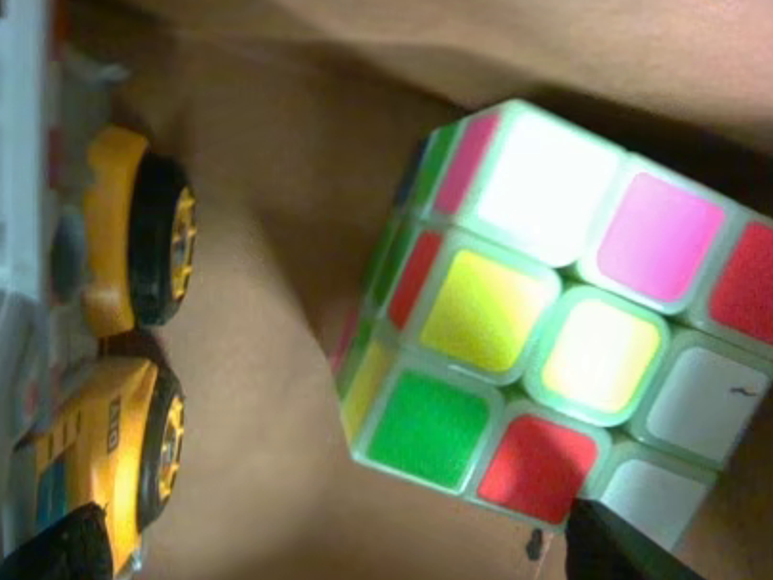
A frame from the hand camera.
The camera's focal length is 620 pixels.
Prompt: what's the in-plane offset to the colour cube at 590,297 from the tool tip's line
Measure in m.
Response: right by 0.040 m and up by 0.035 m

Prompt: What is the remaining forward travel for the fingers to reach the colour cube at 590,297, in m?
Response: 0.012 m

